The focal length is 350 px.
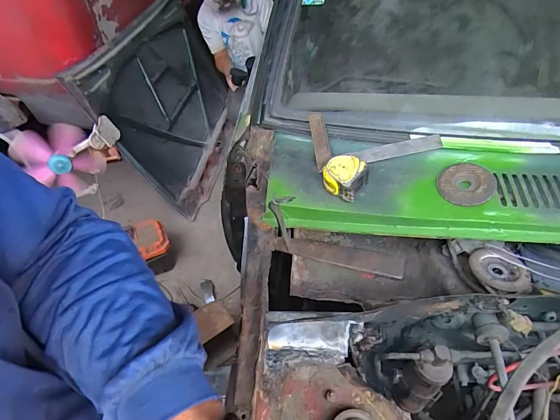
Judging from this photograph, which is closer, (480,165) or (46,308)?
(46,308)

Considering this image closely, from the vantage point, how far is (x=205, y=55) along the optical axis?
6.873 ft

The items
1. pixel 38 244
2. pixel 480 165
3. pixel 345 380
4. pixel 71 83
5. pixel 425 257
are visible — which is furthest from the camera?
pixel 71 83

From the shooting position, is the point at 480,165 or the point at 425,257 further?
the point at 425,257

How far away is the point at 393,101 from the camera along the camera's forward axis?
27.91 inches

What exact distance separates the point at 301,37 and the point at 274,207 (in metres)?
0.43

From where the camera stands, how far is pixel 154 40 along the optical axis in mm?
1736

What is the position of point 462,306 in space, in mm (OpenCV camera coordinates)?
(272, 144, 520)

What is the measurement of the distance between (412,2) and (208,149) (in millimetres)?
1641

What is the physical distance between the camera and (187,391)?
25.0 centimetres

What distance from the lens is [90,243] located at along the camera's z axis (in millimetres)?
304

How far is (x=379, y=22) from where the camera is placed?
67.4cm

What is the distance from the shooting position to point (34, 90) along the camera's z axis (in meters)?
1.62

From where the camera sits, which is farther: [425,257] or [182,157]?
[182,157]

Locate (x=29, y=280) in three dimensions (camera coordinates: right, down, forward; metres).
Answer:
(-0.204, 0.058, 0.293)

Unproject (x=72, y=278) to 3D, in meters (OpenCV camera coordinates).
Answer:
(-0.164, 0.055, 0.284)

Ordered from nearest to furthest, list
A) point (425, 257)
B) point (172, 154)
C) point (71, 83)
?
1. point (425, 257)
2. point (71, 83)
3. point (172, 154)

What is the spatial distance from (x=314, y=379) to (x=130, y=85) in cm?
160.7

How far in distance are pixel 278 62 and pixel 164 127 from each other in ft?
4.19

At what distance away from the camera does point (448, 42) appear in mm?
630

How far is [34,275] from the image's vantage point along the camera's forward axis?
29.4cm

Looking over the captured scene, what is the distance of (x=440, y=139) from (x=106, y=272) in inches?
21.05

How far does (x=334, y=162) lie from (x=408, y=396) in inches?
17.27
